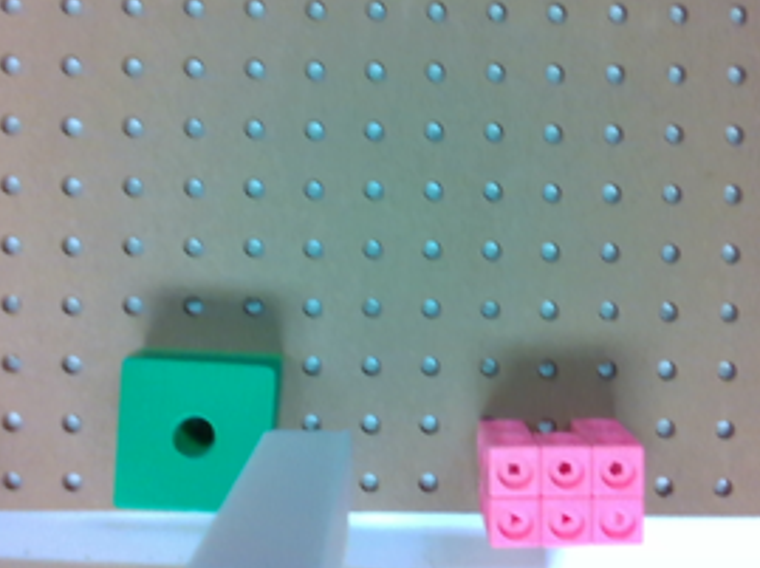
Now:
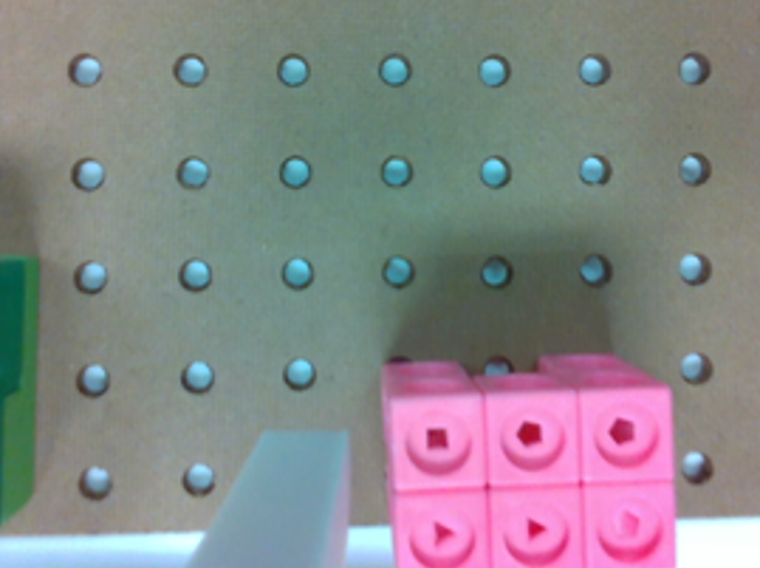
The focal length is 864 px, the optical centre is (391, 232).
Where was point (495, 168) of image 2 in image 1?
[549, 307]
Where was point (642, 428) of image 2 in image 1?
[627, 467]
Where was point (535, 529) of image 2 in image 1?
[565, 519]
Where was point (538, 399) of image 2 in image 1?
[570, 450]
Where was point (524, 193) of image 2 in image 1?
[565, 323]
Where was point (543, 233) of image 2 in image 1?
[576, 346]
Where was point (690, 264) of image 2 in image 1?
[664, 367]
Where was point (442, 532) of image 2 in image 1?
[514, 518]
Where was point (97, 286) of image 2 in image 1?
[314, 370]
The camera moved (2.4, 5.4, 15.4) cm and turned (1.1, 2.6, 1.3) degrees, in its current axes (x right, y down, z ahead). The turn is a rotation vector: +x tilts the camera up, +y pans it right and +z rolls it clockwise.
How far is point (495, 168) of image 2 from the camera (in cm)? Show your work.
In image 1: (549, 307)
Lens distortion: small
Corrected for the turn = (549, 307) rotated by (-1.1, -2.6, -1.3) degrees = (511, 320)
Shift in y = 320 - 168 = 152 px
Pixels from centre = 320 - 232 = 88 px
Depth = (focal length × move down - pixels from centre × move ahead) / shift = (864 × 5.4 - 88 × 15.4) / 152 = (4665.6 - 1355.2) / 152 = 3310.4 / 152 = 21.8 cm
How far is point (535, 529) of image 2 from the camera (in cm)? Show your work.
In image 1: (565, 519)
Lens distortion: small
Corrected for the turn = (565, 519) rotated by (-1.1, -2.6, -1.3) degrees = (532, 531)
Shift in x = 532 - 535 = -3 px, too small to triangulate
Estimated depth ≈ 18.4 cm
